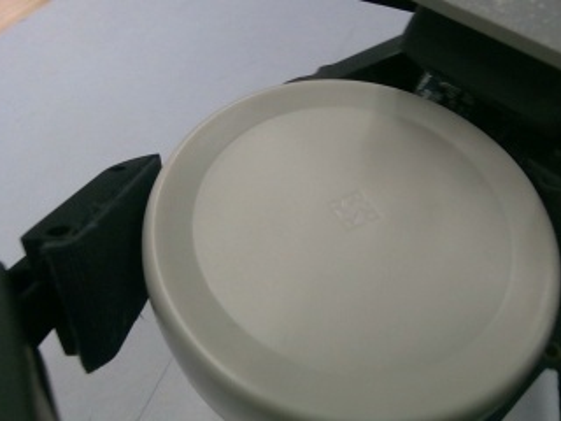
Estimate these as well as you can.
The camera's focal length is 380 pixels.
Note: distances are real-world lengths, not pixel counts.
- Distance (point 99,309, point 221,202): 30 millimeters.
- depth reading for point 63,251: 67 millimeters.
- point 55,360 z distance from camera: 207 millimeters.
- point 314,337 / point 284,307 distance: 7 millimeters.
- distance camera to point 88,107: 317 millimeters.
